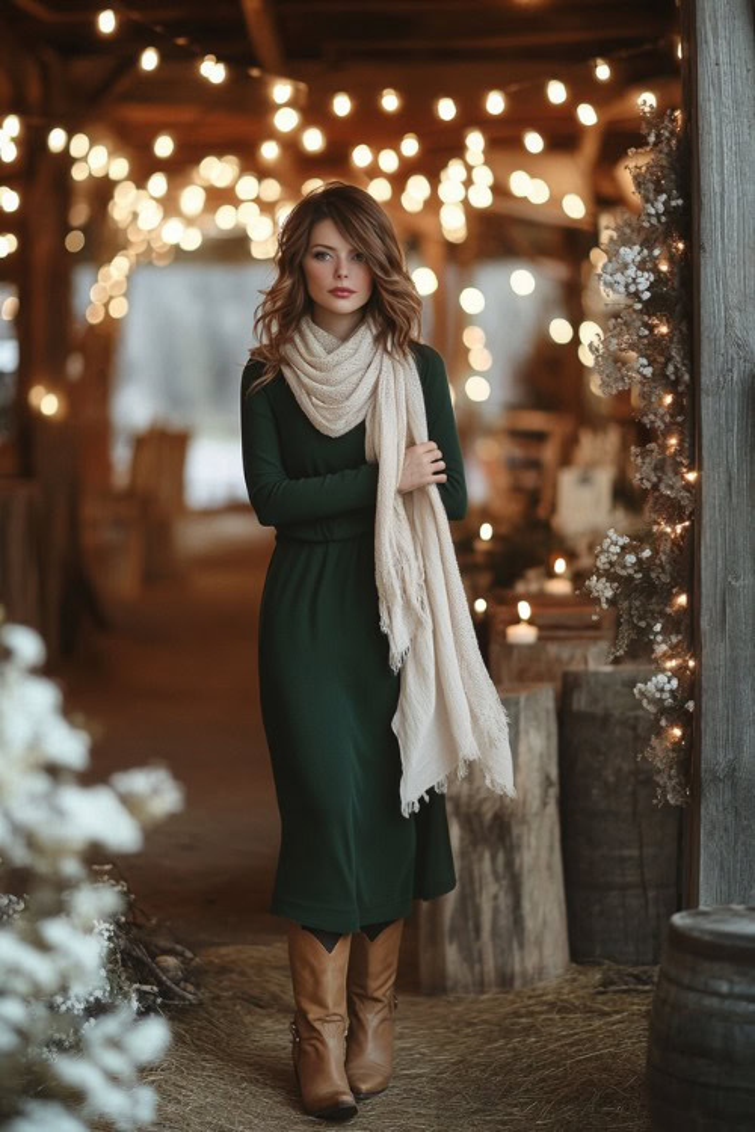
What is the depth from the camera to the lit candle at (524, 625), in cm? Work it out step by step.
Edges: (522, 600), (522, 645)
Actual size across the line of sight ~ 12.3 cm
Size in the image = 645 - 600 = 45 px
Focal length ~ 2760 px
Distance from the camera = focal length * actual size / size in the image = 2760 * 12.3 / 45 = 754.4 cm
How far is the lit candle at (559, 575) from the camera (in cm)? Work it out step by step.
Edges: (558, 557), (558, 595)
Actual size across the line of sight ~ 12.5 cm
Size in the image = 595 - 557 = 38 px
Distance from the camera = focal length * actual size / size in the image = 2760 * 12.5 / 38 = 907.9 cm
